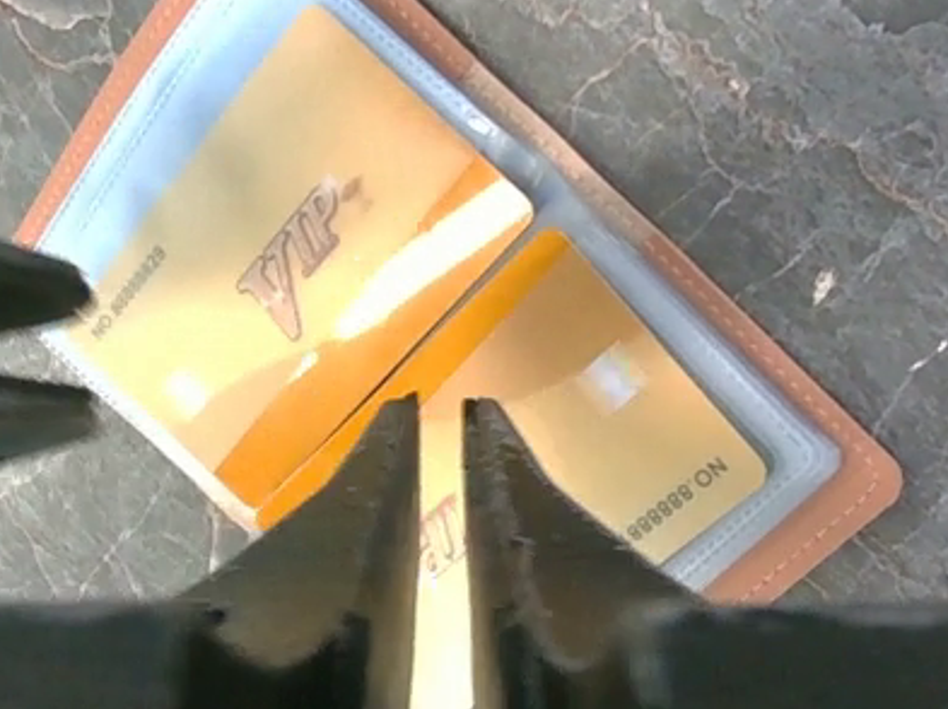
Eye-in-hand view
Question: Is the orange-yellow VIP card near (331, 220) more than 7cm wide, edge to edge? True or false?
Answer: False

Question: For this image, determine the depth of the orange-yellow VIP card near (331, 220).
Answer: 18.8cm

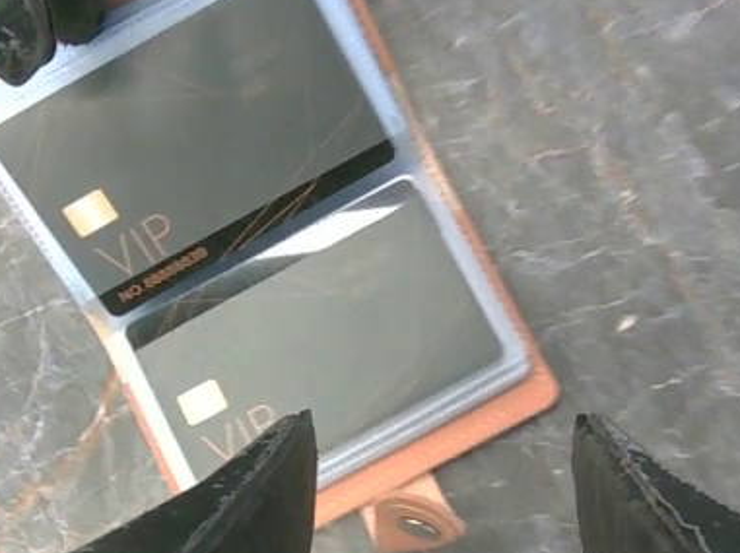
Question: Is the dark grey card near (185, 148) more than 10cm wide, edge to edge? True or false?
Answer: False

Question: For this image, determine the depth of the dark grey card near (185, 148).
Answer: 20.8cm

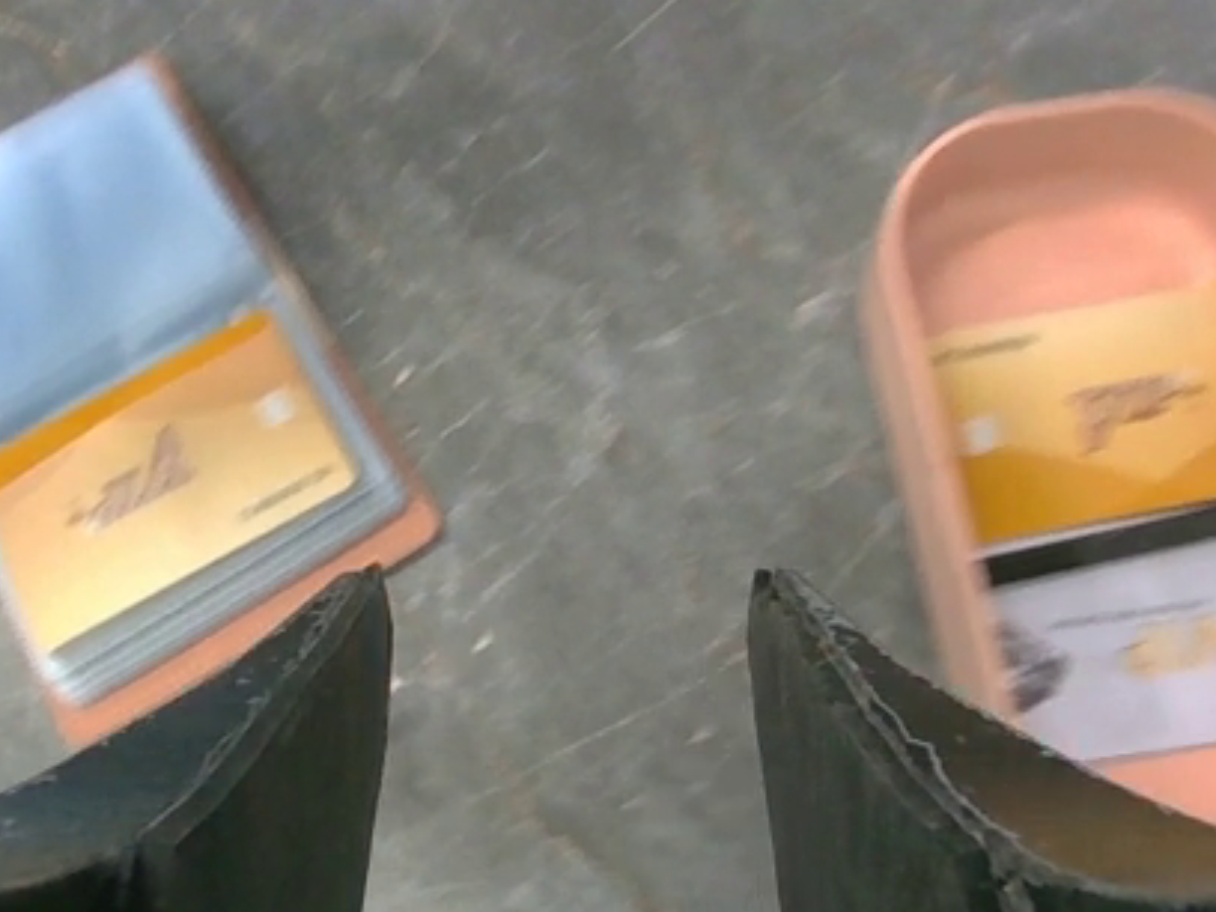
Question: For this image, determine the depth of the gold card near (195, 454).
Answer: 31.6cm

